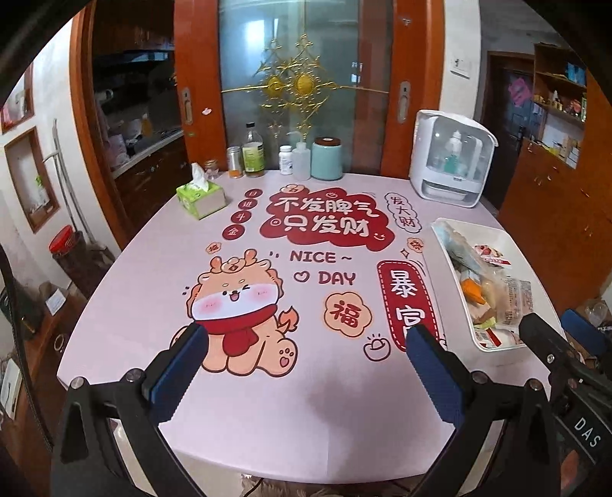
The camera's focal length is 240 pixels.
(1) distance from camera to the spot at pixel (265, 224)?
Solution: Around 57.0 cm.
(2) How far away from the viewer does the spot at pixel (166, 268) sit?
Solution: It's 45.3 cm away.
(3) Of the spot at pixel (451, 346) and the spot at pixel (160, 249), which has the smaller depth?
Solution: The spot at pixel (451, 346), it seems.
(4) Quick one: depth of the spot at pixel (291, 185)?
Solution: Around 73.7 cm.
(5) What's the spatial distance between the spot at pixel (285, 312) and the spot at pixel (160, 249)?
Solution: Straight line: 35.8 cm.
